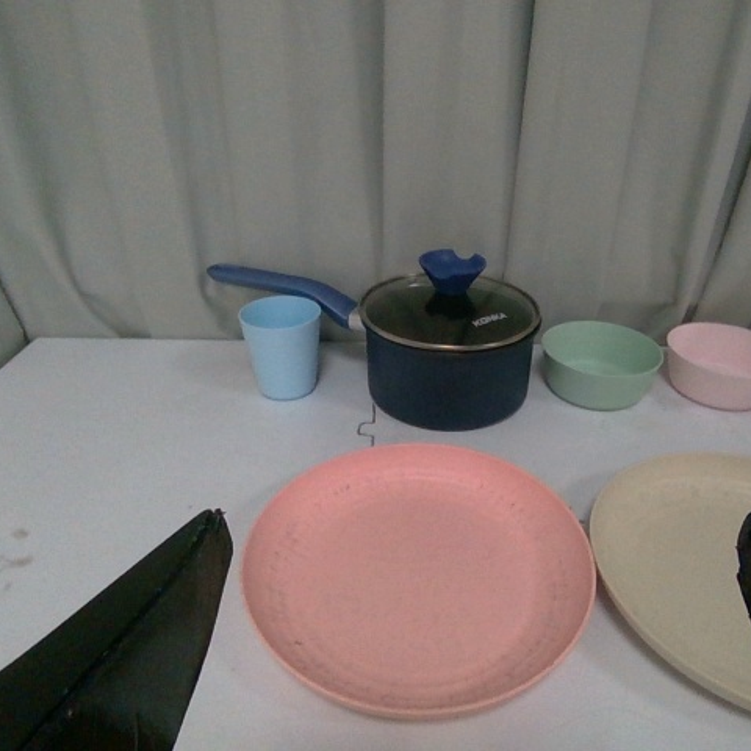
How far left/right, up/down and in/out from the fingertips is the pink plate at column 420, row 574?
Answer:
Getting the fingertips onto the pink plate at column 420, row 574 requires moving 0 in to the left, 10 in down and 9 in forward.
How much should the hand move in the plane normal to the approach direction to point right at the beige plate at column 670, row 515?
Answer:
The in-plane displacement from the gripper axis to the beige plate at column 670, row 515 amounts to 7 in to the right and 10 in down.
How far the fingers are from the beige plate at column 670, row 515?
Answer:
The beige plate at column 670, row 515 sits 16 in from the gripper's fingertips.
